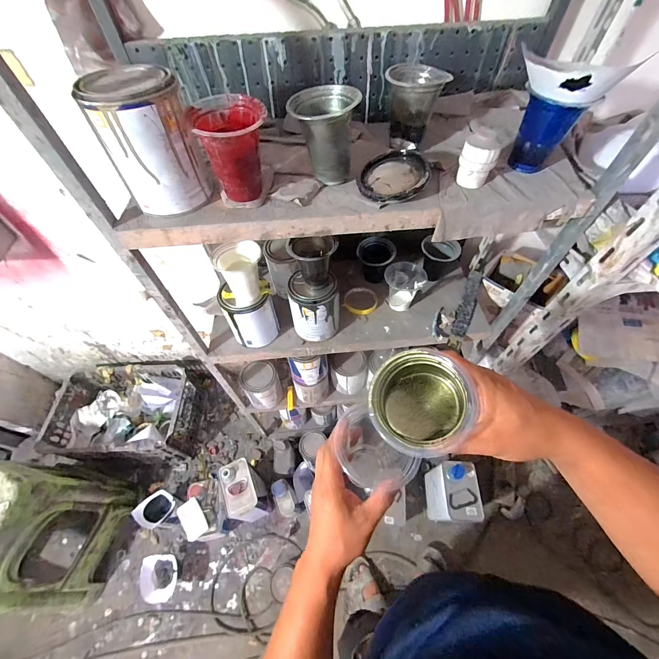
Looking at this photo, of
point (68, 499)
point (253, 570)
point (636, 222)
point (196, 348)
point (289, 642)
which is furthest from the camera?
point (253, 570)

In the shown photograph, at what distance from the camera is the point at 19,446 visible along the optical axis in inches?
52.49

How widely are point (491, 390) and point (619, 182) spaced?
36.7 cm

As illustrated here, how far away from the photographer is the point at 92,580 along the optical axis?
1.043 m

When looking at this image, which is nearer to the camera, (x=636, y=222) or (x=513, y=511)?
(x=636, y=222)

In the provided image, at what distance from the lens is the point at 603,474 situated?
244mm

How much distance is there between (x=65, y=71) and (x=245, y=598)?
1.520 m

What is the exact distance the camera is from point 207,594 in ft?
3.536

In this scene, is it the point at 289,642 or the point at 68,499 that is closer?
the point at 289,642

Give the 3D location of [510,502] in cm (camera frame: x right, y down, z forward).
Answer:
(72.2, 69.1, 119.4)

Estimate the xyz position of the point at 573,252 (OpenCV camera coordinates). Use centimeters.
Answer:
(39.9, -12.5, 48.9)

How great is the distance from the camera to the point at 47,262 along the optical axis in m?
0.863

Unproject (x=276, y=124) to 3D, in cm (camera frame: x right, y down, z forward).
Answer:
(-9.2, -35.2, 51.5)

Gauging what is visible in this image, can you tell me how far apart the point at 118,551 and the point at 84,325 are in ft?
2.823

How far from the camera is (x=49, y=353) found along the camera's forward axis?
1.291 metres

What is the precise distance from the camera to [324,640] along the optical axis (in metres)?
0.293

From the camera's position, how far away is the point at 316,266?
56.9 centimetres

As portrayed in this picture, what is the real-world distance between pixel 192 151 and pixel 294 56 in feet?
0.855

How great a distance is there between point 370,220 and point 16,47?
662 millimetres

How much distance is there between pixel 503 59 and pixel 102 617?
74.75 inches

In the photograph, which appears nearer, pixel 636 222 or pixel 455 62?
pixel 636 222

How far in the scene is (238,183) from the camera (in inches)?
15.04

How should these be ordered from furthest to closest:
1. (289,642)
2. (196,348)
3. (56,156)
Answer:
(196,348) → (56,156) → (289,642)
